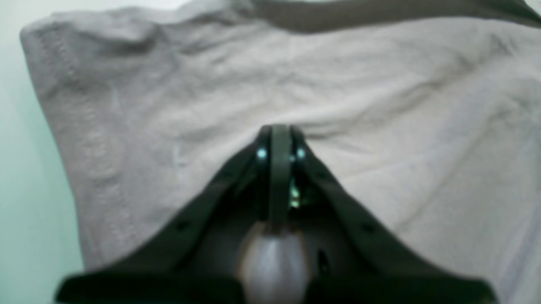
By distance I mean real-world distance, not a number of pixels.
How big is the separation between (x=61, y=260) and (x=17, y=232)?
22mm

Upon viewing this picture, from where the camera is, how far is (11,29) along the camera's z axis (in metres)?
0.099

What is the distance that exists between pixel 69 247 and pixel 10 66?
0.278ft

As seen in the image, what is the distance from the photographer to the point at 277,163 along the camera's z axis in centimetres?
9.4

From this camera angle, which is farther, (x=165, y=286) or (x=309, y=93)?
(x=309, y=93)

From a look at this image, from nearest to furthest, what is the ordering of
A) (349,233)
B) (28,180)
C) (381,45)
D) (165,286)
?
(165,286), (349,233), (28,180), (381,45)

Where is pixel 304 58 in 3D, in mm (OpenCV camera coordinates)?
(17, -55, 132)

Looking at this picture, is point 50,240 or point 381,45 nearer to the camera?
point 50,240

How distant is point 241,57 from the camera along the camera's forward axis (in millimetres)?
124

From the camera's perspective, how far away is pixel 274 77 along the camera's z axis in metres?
0.129

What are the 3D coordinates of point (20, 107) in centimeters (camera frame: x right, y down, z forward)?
(-11.2, -2.1, 9.9)

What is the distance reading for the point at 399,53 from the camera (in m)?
0.142

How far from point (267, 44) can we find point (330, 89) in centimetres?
4.3

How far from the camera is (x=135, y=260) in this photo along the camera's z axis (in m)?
0.052

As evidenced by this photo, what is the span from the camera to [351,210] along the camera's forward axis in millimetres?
70

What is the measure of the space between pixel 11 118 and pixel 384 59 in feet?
0.632

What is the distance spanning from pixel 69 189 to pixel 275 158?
3.69 inches

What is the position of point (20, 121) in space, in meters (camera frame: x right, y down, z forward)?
(-0.112, -0.015, 0.099)

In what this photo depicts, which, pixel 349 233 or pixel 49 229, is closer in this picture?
pixel 349 233

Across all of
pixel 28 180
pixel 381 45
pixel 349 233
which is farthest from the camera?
pixel 381 45

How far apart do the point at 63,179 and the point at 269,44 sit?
0.120 metres

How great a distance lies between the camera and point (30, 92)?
0.099 m

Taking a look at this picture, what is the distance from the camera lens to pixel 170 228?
63mm
